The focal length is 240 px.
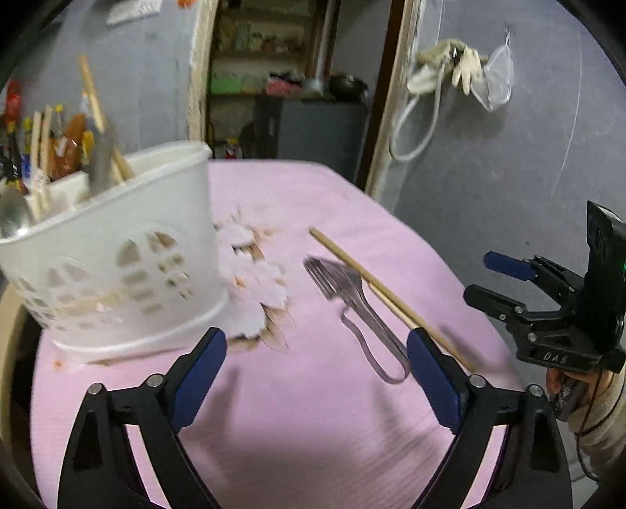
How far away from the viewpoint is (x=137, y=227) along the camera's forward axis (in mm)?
88

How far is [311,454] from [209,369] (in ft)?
0.27

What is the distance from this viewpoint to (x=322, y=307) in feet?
0.68

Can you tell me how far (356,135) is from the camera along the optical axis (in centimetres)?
116.2

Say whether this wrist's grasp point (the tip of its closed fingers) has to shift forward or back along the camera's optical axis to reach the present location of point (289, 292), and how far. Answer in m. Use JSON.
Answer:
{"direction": "forward", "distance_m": 0.084}

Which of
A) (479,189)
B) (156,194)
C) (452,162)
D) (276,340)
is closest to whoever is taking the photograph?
(156,194)

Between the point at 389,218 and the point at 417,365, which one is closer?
the point at 417,365

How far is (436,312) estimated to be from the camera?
0.21m

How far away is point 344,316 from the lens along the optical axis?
0.20 m

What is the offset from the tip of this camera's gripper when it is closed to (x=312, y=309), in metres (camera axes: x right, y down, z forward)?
(-0.002, 0.003, 0.073)

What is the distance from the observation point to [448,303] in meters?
0.23

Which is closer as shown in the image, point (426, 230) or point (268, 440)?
point (268, 440)

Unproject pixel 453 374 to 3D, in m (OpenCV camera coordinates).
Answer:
(0.050, 0.040, 0.070)

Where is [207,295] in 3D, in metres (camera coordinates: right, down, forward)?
(-0.070, 0.020, 0.147)

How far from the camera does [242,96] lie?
4.950 ft

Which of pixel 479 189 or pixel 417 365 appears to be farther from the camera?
pixel 479 189

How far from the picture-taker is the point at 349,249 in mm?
271

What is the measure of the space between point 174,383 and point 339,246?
0.23 metres

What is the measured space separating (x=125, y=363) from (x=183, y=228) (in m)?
0.12

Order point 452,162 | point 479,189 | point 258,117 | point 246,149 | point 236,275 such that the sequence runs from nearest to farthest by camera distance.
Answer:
point 236,275 → point 479,189 → point 452,162 → point 258,117 → point 246,149

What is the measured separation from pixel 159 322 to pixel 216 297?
4.5 cm

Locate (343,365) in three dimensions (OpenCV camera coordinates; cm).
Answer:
(2.1, 7.4, 16.4)

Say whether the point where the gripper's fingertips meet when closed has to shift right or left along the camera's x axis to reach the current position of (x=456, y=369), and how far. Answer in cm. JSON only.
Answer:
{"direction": "right", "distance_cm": 5.3}

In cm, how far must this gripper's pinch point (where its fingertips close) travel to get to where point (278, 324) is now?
6.3

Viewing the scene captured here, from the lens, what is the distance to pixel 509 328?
12.2 cm

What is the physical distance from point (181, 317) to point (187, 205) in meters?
0.08

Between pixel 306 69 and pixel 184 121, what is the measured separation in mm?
1500
